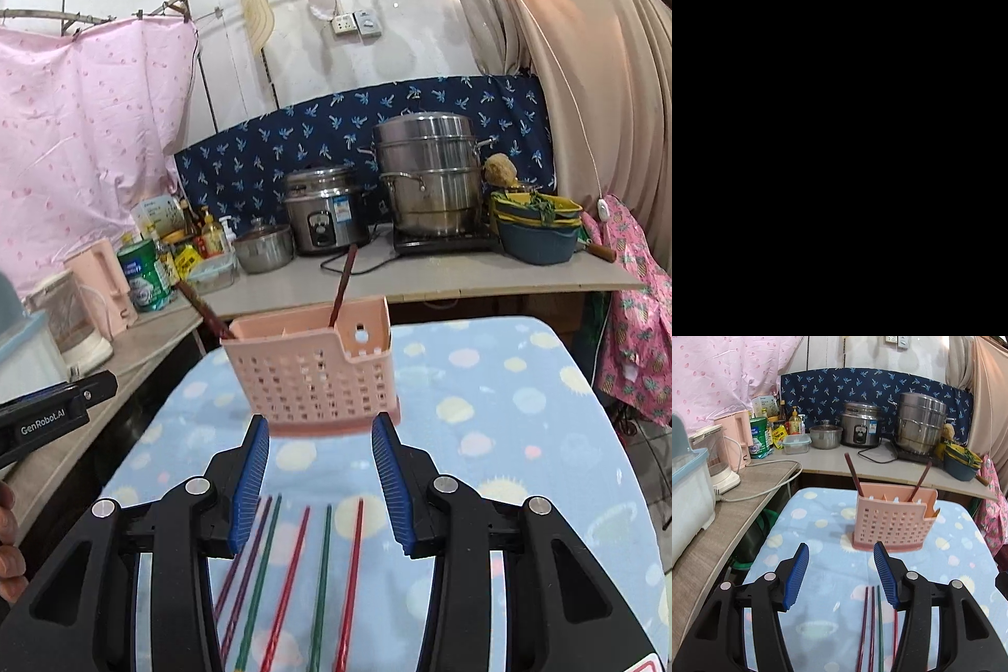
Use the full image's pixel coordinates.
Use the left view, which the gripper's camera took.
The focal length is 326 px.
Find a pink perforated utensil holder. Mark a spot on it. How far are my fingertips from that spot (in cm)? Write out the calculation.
Where the fingertips would meet: at (322, 433), depth: about 12.9 cm
Pink perforated utensil holder: at (318, 375), depth: about 35.4 cm
Ahead = object depth - fingertip depth = 35.4 - 12.9 = 22.5 cm
Right of the fingertips: about -0.3 cm
Down from the fingertips: about -0.3 cm
Distance = sqrt(ahead^2 + right^2 + down^2) = sqrt(22.5^2 + (-0.3)^2 + (-0.3)^2) = 22.5 cm
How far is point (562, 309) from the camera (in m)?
0.665
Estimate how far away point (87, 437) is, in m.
0.394
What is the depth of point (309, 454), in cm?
37.7
